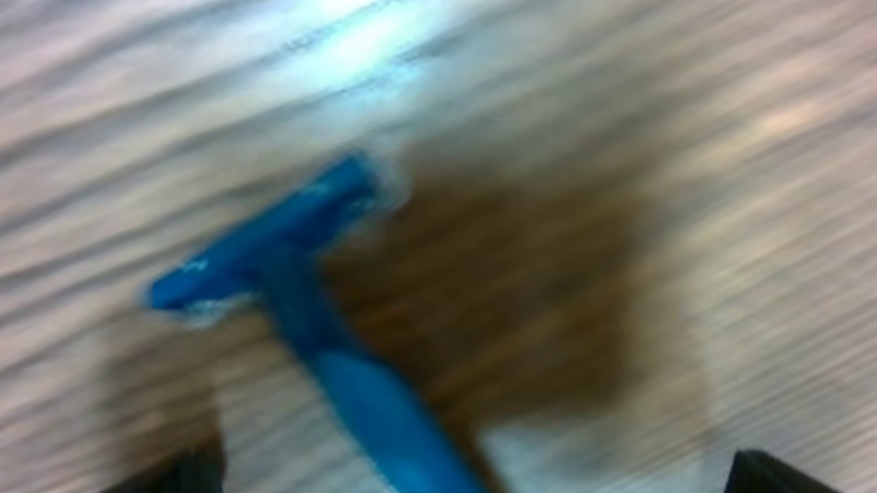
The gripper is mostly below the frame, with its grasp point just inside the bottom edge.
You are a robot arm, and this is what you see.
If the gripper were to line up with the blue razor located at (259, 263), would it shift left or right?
The answer is left.
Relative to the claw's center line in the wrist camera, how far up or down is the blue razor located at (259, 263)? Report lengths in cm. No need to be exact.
Looks like 4 centimeters up.
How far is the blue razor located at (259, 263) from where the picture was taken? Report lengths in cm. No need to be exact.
Estimated at 8 centimeters.
